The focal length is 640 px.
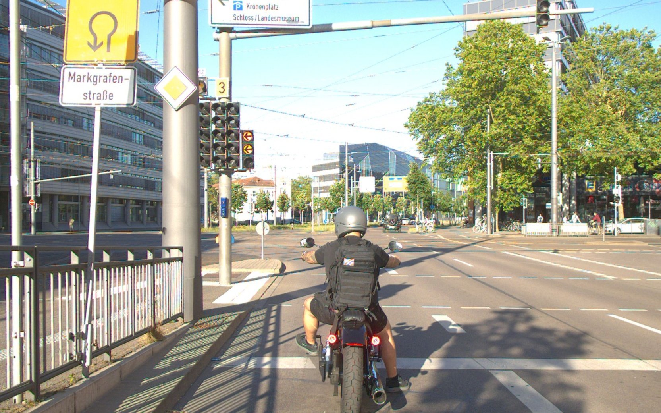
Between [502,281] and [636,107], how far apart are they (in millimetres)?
51800

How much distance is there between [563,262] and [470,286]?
929cm

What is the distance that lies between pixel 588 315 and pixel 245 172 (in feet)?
25.0

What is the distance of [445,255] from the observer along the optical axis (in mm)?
24828

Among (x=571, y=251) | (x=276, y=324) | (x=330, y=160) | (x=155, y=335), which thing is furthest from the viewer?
(x=330, y=160)

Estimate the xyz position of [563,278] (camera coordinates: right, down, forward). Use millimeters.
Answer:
(6105, 1794, 16687)

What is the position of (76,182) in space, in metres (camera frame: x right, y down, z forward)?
(-31.57, -2.80, 80.41)

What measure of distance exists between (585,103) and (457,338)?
195 ft

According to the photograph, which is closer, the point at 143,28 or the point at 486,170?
the point at 143,28

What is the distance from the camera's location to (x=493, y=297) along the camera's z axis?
1246cm

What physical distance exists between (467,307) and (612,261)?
14.3 m

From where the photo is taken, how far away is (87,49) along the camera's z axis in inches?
208

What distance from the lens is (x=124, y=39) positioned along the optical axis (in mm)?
5343

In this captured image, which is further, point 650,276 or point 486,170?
point 486,170

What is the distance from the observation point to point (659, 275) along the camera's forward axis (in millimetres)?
17717

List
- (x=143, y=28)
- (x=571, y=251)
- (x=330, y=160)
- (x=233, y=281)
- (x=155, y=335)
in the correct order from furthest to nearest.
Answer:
1. (x=330, y=160)
2. (x=571, y=251)
3. (x=233, y=281)
4. (x=155, y=335)
5. (x=143, y=28)

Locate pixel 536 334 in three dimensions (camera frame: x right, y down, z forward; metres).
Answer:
(2.73, 1.62, 8.41)

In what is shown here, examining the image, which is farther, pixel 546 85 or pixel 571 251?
pixel 546 85

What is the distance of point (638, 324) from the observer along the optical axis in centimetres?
940

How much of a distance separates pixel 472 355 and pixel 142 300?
3633 mm

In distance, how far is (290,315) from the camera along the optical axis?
993cm

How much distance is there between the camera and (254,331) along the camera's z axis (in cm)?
855

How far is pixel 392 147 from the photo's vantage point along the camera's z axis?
37430mm
